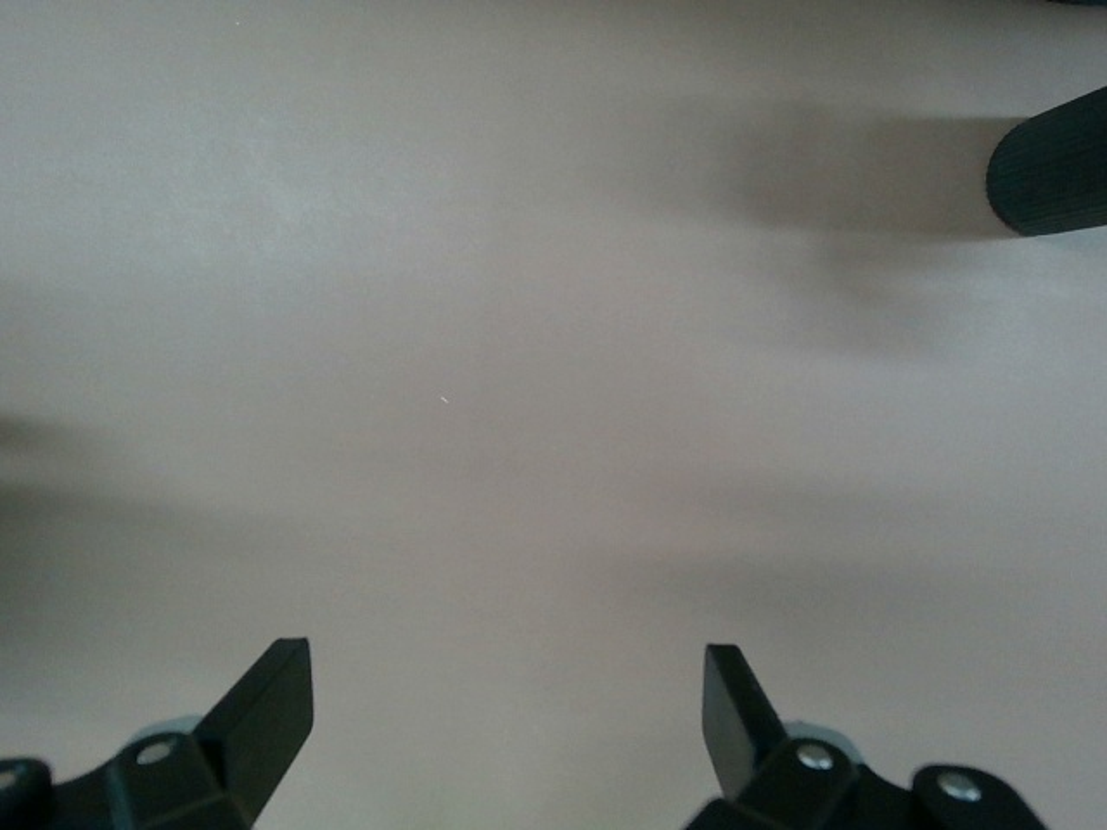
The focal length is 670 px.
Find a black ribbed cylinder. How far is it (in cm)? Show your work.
Pixel: (1054, 165)
Edges: (1045, 111), (1045, 234)
Size in the image = 234 − 111 = 123 px
Actual size ≈ 8.9 cm
Distance from the camera = focal length × actual size / size in the image = 670 × 8.9 / 123 = 48.5 cm
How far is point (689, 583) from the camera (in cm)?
59.2
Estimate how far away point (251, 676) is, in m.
0.130
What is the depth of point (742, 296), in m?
0.552
